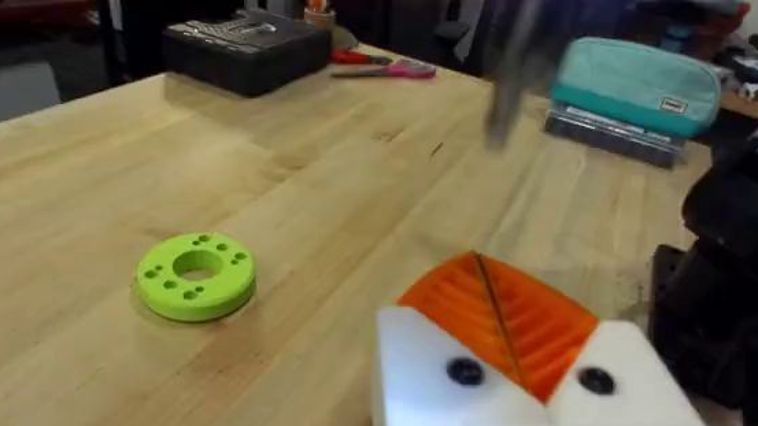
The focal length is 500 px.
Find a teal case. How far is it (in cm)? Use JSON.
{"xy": [628, 81], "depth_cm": 72.3}
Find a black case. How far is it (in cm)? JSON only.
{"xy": [247, 54], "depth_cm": 67.7}
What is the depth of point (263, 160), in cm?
57.5
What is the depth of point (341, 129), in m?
0.670
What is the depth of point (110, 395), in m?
0.313
